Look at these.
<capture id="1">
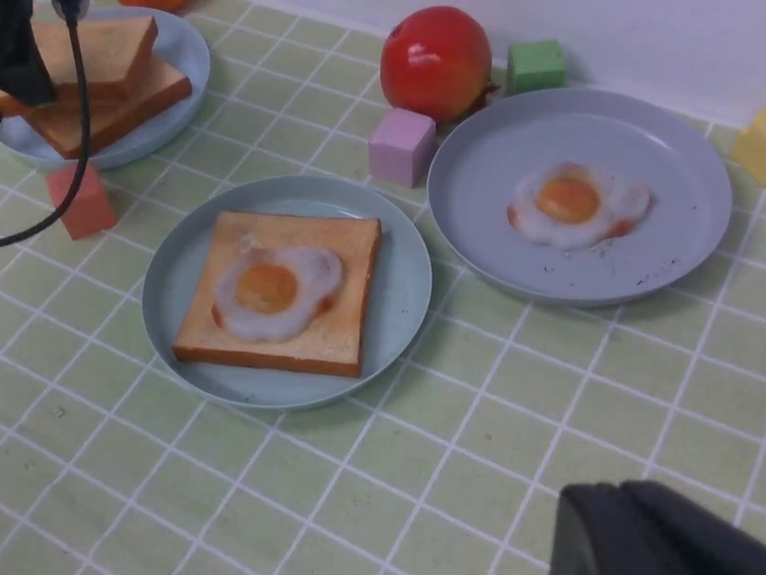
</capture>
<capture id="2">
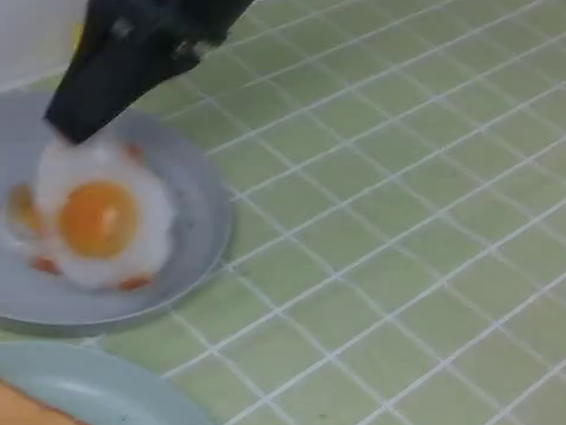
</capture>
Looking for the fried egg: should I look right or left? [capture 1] Right.
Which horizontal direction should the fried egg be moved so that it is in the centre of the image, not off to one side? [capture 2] Right.
